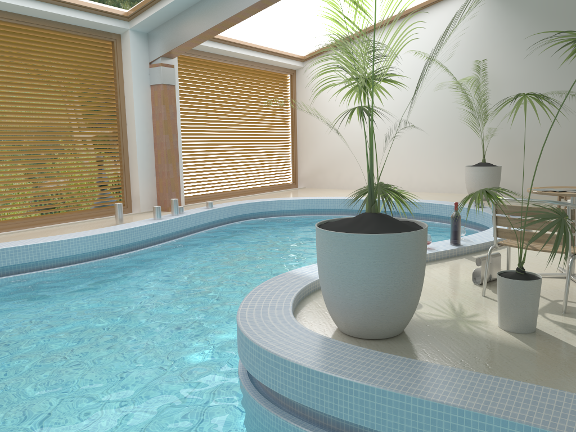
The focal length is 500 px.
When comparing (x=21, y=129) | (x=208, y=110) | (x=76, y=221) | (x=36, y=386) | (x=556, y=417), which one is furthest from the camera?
(x=208, y=110)

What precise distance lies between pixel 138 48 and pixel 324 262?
6.89 meters

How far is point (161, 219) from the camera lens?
7.36 meters

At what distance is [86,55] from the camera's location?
813 cm

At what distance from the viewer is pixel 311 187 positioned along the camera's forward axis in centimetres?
1289

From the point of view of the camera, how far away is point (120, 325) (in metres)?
3.94

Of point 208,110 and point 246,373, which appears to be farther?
point 208,110

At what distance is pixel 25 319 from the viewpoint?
13.5ft

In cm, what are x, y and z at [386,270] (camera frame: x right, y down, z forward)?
(53, 29, 269)

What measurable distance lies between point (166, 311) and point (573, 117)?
8.70 metres

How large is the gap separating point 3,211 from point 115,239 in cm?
206

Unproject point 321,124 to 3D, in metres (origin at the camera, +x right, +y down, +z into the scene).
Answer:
(0.84, -2.30, 12.50)

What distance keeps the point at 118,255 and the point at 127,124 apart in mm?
2954

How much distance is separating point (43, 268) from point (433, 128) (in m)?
8.32

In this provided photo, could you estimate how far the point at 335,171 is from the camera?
12441 mm

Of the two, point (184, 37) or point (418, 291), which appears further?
point (184, 37)

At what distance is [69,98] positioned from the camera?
7.94m

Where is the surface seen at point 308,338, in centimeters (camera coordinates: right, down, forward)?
(11, 67, 272)

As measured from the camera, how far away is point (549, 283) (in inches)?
155

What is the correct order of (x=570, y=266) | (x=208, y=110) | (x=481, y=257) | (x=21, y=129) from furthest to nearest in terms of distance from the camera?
(x=208, y=110) → (x=21, y=129) → (x=481, y=257) → (x=570, y=266)

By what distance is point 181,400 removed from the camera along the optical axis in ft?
9.01

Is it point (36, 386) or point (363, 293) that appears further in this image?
point (36, 386)

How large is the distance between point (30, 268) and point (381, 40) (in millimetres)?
8858
